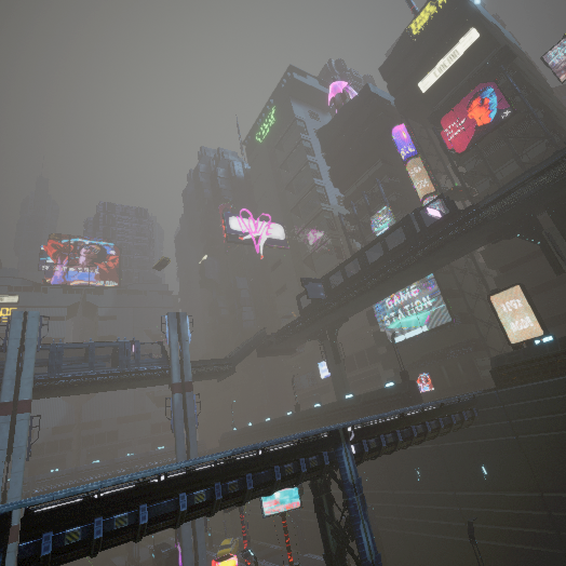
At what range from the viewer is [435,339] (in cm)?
3865

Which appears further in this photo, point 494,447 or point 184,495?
point 494,447

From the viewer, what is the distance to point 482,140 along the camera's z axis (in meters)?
35.9

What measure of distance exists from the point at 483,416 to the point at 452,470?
5.22 meters

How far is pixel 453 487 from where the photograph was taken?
84.6ft

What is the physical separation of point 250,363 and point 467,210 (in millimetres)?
61749

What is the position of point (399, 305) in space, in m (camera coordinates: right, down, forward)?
(14.44, 2.60, 42.62)

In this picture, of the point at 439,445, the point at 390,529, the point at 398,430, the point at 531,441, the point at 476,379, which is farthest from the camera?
the point at 476,379

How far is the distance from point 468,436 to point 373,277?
1505 cm

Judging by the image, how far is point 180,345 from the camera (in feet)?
130

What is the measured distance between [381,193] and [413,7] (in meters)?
25.4

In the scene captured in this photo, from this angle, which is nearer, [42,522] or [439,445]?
[42,522]

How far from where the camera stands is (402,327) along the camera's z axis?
42108mm

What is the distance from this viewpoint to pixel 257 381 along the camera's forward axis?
79.2 m

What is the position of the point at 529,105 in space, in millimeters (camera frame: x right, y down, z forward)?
(22447, -16204, 30241)

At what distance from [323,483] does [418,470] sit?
13547mm

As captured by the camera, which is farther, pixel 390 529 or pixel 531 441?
pixel 390 529

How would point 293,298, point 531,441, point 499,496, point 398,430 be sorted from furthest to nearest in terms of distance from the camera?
point 293,298 > point 499,496 > point 531,441 > point 398,430

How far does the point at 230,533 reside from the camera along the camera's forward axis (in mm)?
55253

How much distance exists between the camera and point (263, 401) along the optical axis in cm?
7508

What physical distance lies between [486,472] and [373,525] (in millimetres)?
12424

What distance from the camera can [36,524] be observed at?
34.8 ft

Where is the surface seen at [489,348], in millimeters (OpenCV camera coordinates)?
(22619, 7007, 37575)
